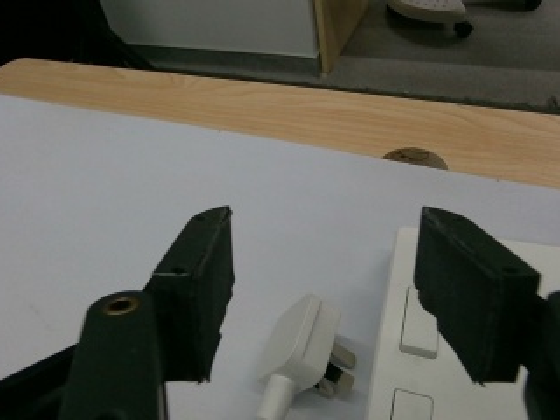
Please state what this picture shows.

The picture shows the two dark jaws of a gripper above a white surface, with a white power plug and part of a white power strip in view.

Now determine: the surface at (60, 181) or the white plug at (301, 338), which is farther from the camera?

Given the surface at (60, 181) and the white plug at (301, 338), the farther one from the lens is the surface at (60, 181).

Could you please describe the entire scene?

Two dark gripper jaws extend into view over a white surface that lies on a light wooden table. A white plug with metal prongs rests near the bottom, beside a white power strip with switches on the right. Beyond the table, a grey floor and part of a wheeled chair base are visible.

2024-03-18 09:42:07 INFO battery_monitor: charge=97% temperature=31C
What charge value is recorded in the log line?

The recorded charge is 97%.

